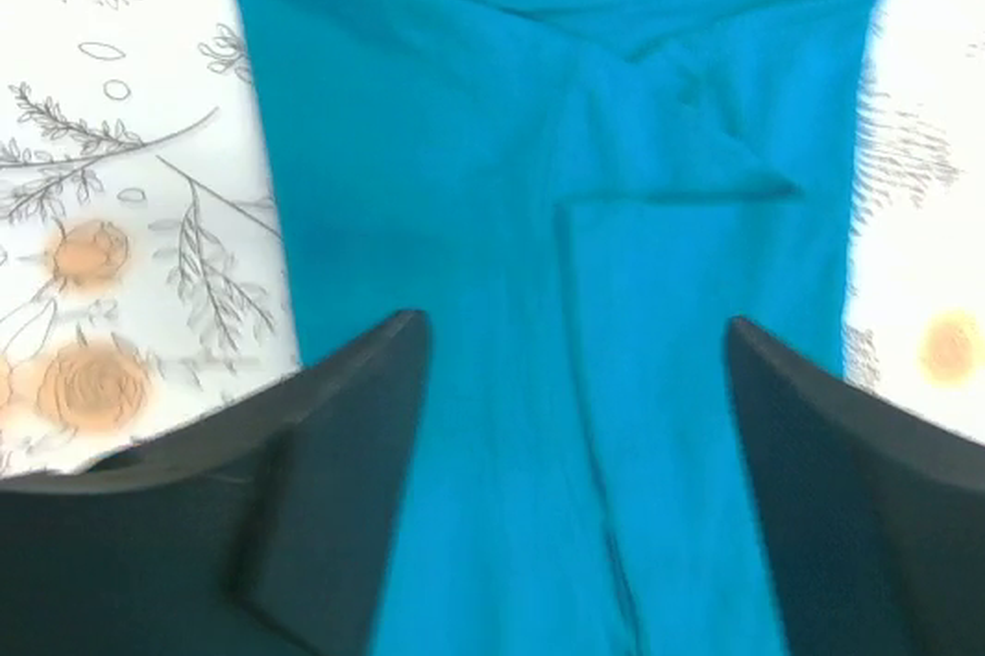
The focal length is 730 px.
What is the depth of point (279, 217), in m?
0.222
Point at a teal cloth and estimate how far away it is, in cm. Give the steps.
Position in the image: (568, 143)
Opposite edges: (289, 274), (845, 274)
Size in the image = 845 − 289 = 556 px
True size ≈ 20.4 cm
Distance from the camera = focal length × true size ÷ size in the image = 730 × 20.4 ÷ 556 = 26.8 cm
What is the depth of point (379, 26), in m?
0.223
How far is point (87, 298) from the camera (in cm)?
20.9
